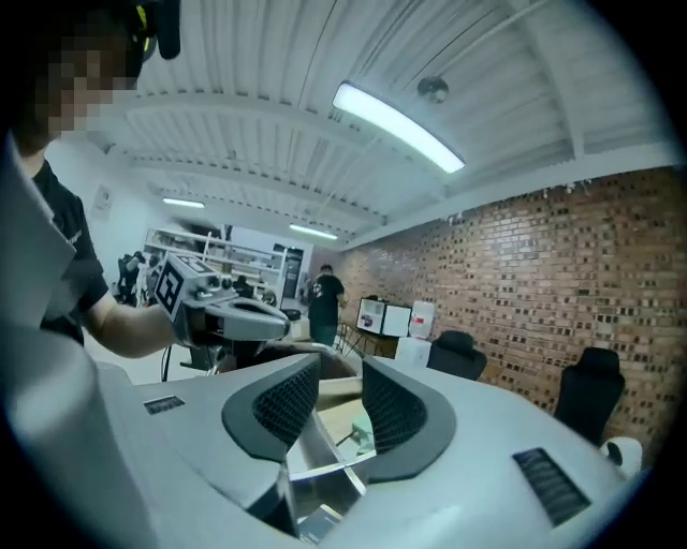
I want to know how far the spot at (x=225, y=146) is from the camera.
Answer: 9ft.
For this photo, is the spot at (x=456, y=296) or the spot at (x=444, y=334) closer to the camera?
Answer: The spot at (x=444, y=334).
depth from camera for the spot at (x=443, y=315)
Answer: 8ft.
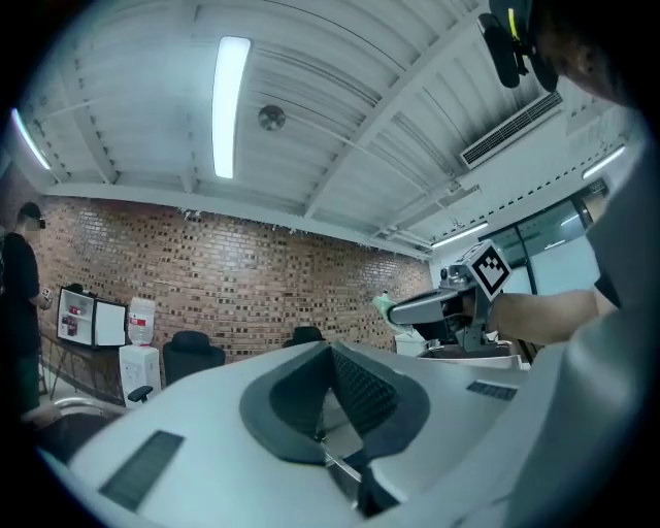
I want to know how far the spot at (x=369, y=320) is from the camera.
Answer: 11ft.
For this photo, is the spot at (x=232, y=146) or the spot at (x=434, y=129) closer to the camera?
Answer: The spot at (x=232, y=146).
depth from camera for the spot at (x=328, y=182)
Answer: 8ft.
